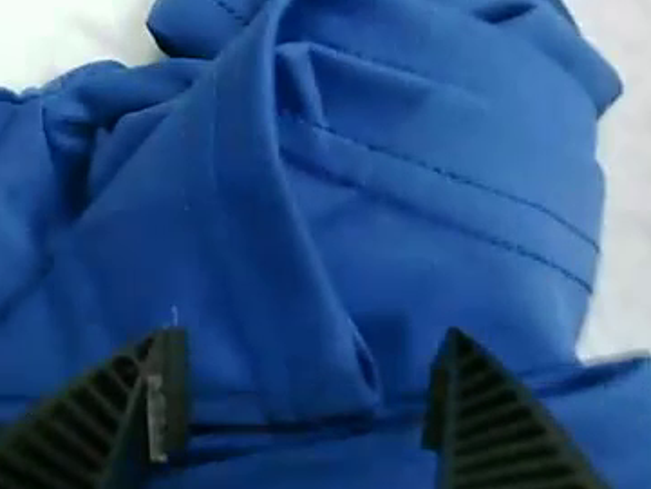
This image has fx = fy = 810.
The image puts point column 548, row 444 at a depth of 10.3 centimeters.
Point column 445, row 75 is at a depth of 15.0 centimeters.
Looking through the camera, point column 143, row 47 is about 18.7 centimeters away.
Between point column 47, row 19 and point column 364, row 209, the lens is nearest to point column 364, row 209.
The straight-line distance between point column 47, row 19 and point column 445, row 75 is 9.7 centimeters.
